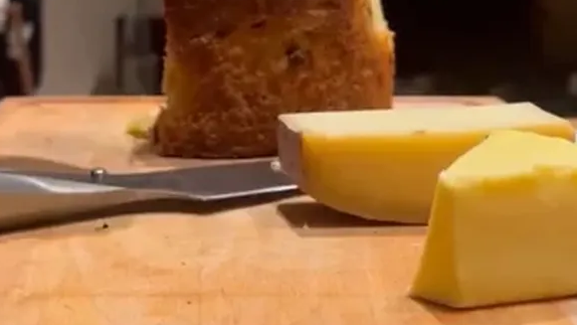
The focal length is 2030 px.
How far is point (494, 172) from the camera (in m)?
0.663
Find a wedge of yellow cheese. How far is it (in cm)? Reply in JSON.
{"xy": [394, 153], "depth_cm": 73.7}
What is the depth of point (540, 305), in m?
0.656
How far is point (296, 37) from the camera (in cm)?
90.6
